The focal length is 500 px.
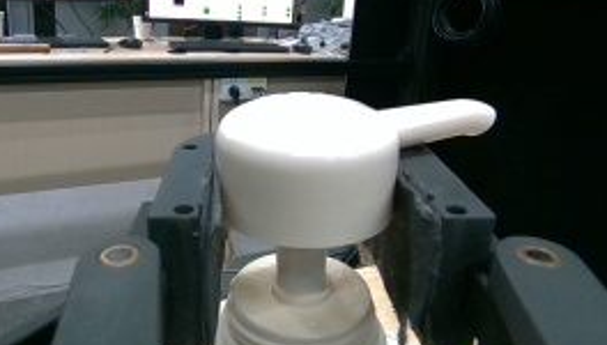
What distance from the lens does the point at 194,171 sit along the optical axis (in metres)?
0.090

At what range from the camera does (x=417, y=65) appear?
1.394 meters

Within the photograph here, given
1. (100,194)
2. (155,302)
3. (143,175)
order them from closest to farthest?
(155,302) < (143,175) < (100,194)

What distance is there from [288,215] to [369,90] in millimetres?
1404

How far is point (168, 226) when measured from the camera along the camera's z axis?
75mm

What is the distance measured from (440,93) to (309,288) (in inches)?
56.32

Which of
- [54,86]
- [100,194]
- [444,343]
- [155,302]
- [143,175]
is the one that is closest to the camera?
[155,302]

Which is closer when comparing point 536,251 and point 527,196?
point 536,251

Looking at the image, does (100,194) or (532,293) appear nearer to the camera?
(532,293)

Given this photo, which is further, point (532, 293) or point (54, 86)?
point (54, 86)

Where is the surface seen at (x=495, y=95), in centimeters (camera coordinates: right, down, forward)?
(48.9, -20.0, 131.8)

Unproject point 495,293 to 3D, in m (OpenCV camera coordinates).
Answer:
(0.027, 0.017, 0.074)

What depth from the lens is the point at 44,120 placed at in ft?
4.716

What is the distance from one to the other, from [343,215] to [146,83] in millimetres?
1589

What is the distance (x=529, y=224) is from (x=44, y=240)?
164.3 cm

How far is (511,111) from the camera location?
1293 mm

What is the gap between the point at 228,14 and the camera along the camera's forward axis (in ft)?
6.184

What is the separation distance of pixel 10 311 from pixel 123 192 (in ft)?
3.025

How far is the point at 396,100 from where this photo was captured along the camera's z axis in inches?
58.33

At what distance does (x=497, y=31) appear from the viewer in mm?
1246

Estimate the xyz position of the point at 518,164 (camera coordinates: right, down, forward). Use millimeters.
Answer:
(534, -23, 1303)

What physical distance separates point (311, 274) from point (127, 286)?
33mm

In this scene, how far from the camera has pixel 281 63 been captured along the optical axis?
1248mm
